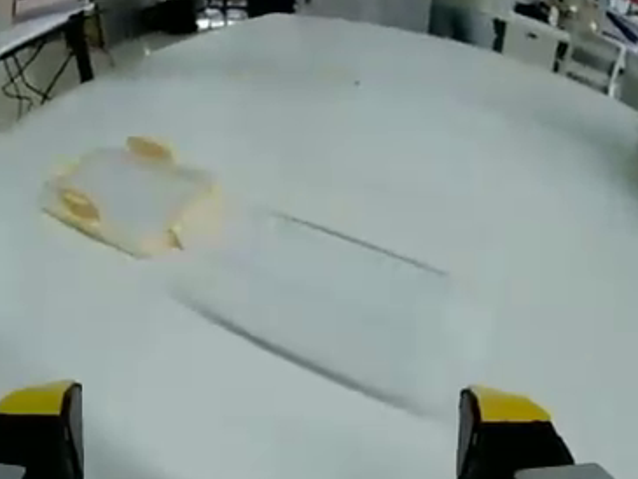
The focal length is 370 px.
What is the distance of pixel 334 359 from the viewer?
0.21m

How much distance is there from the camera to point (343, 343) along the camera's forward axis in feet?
0.72

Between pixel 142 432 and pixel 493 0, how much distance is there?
3.34 m

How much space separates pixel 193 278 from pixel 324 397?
0.402 ft

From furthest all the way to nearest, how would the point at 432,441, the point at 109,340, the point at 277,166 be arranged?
the point at 277,166, the point at 109,340, the point at 432,441

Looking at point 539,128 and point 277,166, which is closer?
point 277,166

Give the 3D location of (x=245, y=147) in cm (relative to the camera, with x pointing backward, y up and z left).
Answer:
(-38.4, 9.9, 7.8)

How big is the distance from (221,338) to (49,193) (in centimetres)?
26.2

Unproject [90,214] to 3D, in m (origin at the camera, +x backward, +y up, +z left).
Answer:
(-0.262, 0.020, 0.187)

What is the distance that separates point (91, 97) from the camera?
0.52 metres

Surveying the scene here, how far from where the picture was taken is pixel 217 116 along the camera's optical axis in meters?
0.44

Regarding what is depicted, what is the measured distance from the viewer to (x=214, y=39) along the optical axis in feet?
2.66

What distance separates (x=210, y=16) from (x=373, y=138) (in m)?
4.87

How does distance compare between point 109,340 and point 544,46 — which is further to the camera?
point 544,46

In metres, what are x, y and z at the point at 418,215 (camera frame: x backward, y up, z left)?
(-0.314, 0.020, -0.087)

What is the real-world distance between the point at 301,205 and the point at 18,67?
3.747ft

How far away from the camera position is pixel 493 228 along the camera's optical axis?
31.1 centimetres

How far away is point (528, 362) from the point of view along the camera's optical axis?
211mm

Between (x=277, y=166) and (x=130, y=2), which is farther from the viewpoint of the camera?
(x=130, y=2)

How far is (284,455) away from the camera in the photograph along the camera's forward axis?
165 mm

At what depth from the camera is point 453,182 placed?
359mm

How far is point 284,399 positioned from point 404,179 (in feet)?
0.80

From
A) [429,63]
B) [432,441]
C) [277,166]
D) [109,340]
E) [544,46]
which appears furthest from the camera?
[544,46]
